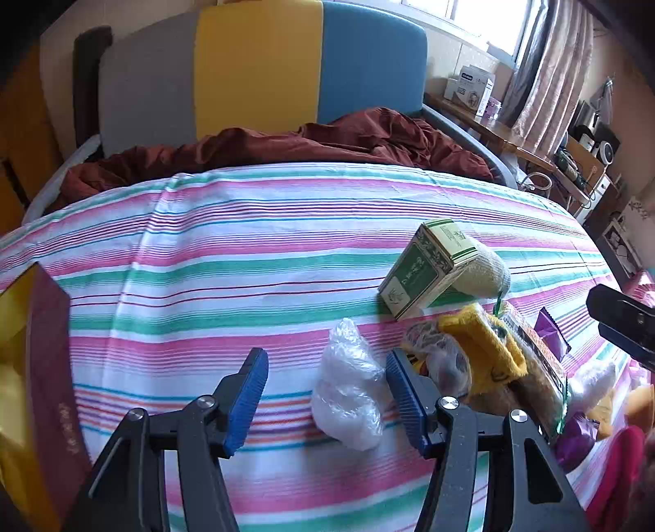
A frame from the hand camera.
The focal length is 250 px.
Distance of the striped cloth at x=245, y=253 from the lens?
192 millimeters
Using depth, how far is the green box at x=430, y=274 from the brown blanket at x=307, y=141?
269 millimeters
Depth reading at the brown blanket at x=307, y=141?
303 millimeters
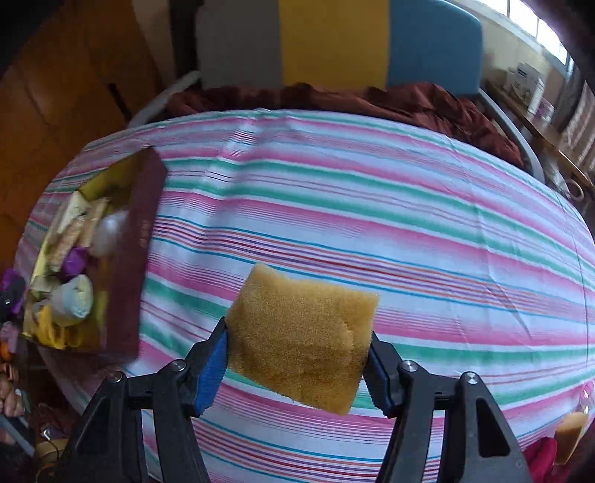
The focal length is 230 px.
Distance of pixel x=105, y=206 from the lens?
300 millimeters
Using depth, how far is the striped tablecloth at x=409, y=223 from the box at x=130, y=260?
306 millimeters
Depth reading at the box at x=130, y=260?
205 millimeters
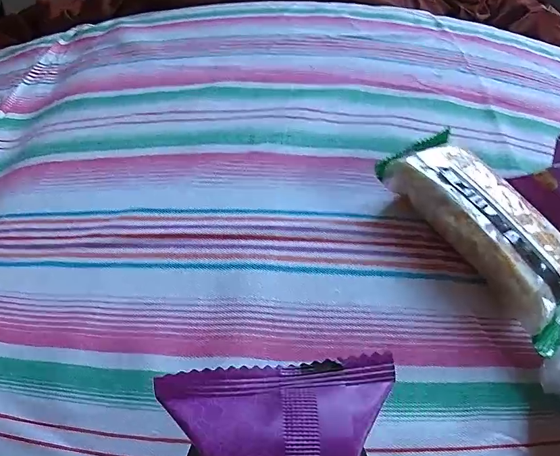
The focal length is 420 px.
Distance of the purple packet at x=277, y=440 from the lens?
80 millimeters
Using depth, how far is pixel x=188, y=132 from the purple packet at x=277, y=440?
185 millimeters
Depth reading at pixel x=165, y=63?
280 millimeters
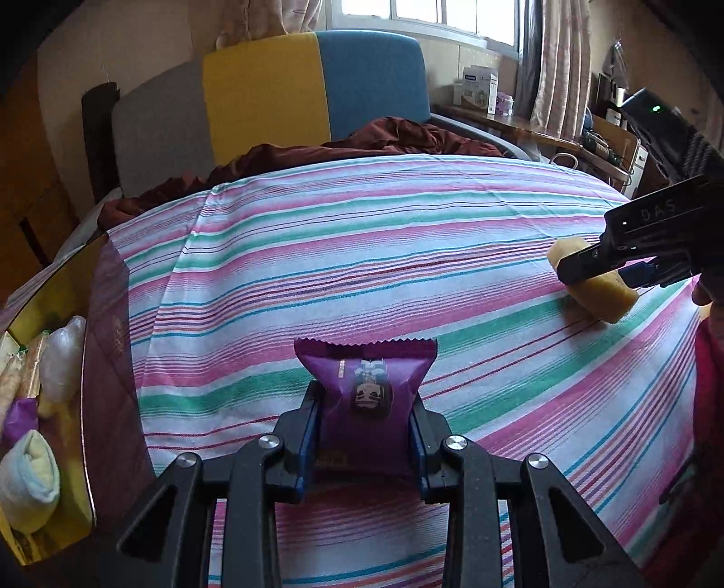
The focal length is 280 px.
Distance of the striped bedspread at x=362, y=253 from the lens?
209 millimeters
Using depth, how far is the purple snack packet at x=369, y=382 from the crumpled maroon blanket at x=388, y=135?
577 millimeters
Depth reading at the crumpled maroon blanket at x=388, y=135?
499 millimeters
